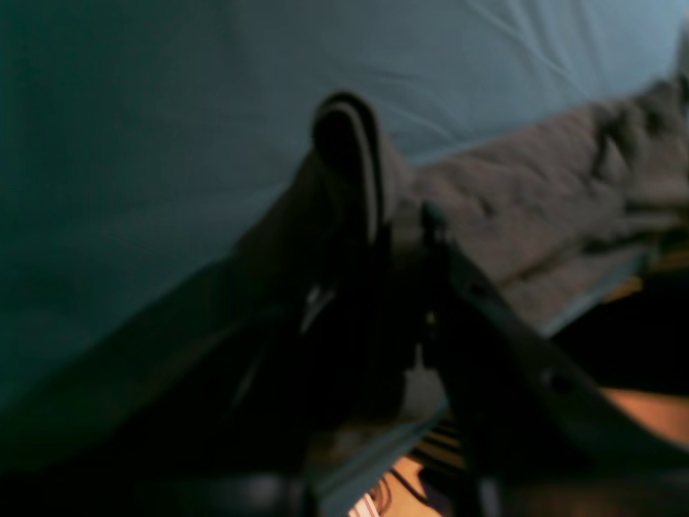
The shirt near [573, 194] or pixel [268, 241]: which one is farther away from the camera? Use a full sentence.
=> When the shirt near [573, 194] and pixel [268, 241] are compared by camera distance, the farther is the shirt near [573, 194].
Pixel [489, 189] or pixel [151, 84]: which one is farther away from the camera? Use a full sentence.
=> When pixel [489, 189] and pixel [151, 84] are compared by camera distance, the farther is pixel [489, 189].
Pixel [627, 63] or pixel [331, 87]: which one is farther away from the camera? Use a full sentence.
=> When pixel [627, 63] and pixel [331, 87] are compared by camera distance, the farther is pixel [627, 63].
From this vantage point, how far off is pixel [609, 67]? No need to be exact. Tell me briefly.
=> In camera coordinates, pixel [609, 67] has a depth of 38 centimetres.
